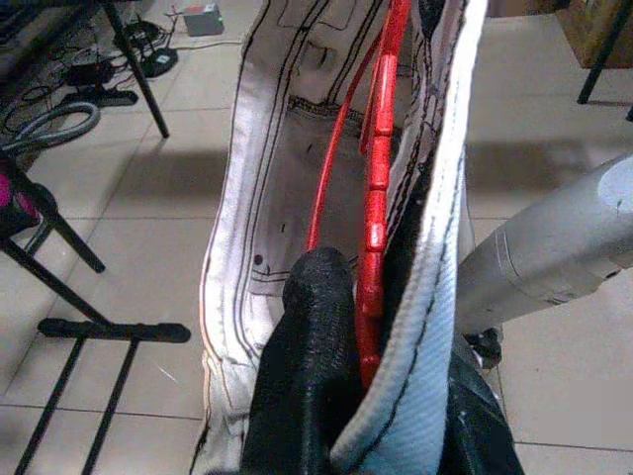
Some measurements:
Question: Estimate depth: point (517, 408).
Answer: Roughly 0.832 m.

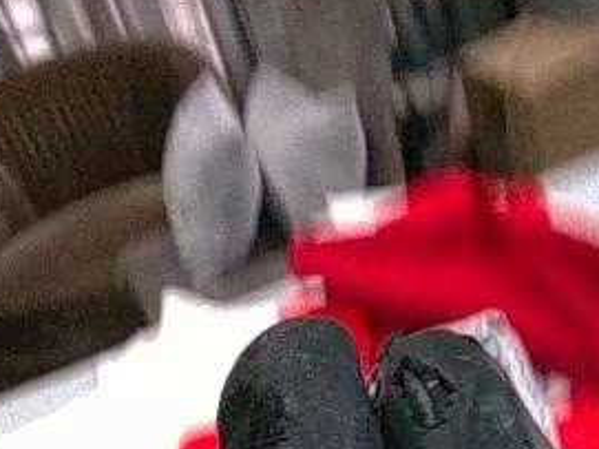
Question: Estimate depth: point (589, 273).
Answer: Roughly 0.463 m.

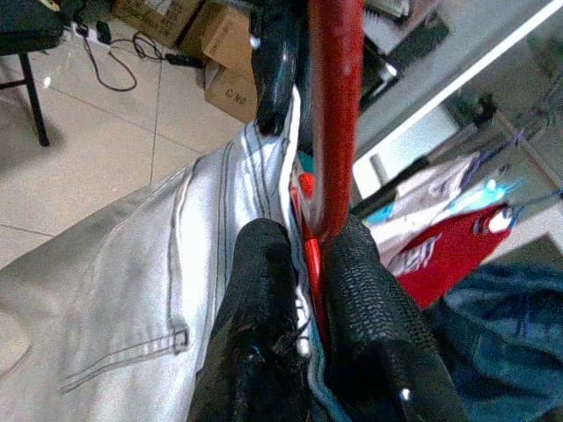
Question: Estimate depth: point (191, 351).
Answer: Roughly 0.100 m.

